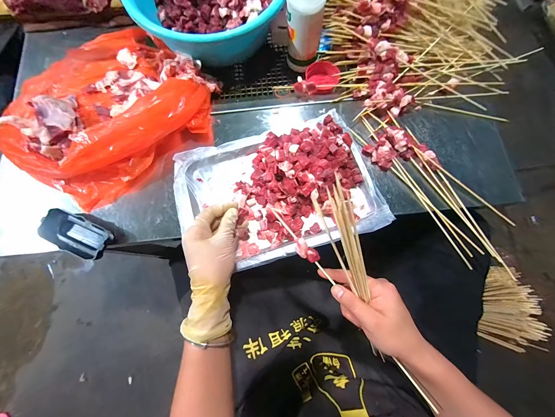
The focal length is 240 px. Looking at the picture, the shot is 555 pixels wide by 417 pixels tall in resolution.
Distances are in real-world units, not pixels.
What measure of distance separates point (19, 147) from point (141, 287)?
637 millimetres

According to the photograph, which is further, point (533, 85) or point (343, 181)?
point (533, 85)

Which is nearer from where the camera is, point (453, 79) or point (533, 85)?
point (453, 79)

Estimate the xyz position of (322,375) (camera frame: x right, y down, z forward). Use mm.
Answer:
(71, 261, 370)

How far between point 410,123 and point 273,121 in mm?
252

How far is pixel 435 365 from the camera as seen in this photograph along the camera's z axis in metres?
0.258

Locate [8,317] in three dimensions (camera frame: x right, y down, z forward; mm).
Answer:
(-961, 388, 845)

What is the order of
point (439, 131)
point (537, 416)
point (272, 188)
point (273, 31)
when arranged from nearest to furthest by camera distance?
1. point (272, 188)
2. point (439, 131)
3. point (273, 31)
4. point (537, 416)

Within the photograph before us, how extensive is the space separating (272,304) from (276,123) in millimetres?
364

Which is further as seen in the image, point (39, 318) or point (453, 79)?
point (39, 318)

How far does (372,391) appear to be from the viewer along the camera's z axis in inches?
12.94

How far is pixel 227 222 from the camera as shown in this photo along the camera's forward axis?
0.307 meters

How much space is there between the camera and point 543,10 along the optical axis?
1.075m

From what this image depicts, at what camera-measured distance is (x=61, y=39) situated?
50.3 centimetres

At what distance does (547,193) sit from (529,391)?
889 mm

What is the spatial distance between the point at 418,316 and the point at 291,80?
21.44 inches

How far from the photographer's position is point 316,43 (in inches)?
17.32

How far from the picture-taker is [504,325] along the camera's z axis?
21.55 inches

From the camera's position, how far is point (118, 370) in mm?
821

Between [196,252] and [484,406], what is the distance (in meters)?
0.370

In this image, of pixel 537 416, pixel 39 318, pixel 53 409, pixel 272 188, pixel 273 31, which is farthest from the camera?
pixel 537 416

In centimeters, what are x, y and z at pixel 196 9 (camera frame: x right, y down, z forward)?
(-14.8, -36.2, 43.0)

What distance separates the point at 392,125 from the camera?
0.430 metres
